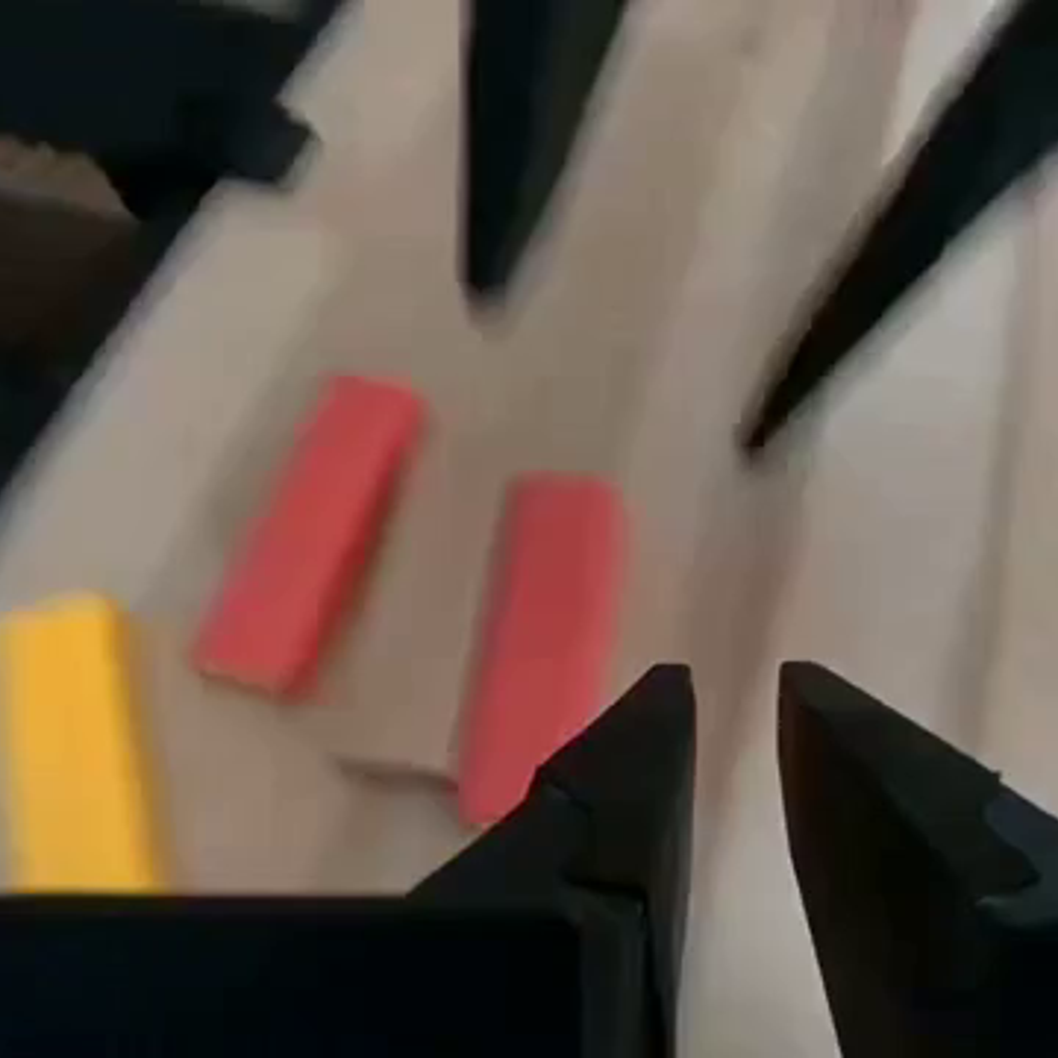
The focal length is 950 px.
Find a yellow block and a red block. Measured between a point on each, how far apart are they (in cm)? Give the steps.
Yellow block: at (80, 839), depth ≈ 17.4 cm
Red block: at (283, 592), depth ≈ 19.9 cm
Gap in the image plane ≈ 5.3 cm
Depth gap = 19.9 - 17.4 = 2.5 cm
Straight-line distance = sqrt(gap in the image plane^2 + depth gap^2) = sqrt(5.3^2 + 2.5^2) = 5.9 cm
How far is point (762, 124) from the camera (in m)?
0.284
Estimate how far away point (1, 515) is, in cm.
22.2
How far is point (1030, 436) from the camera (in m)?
0.231
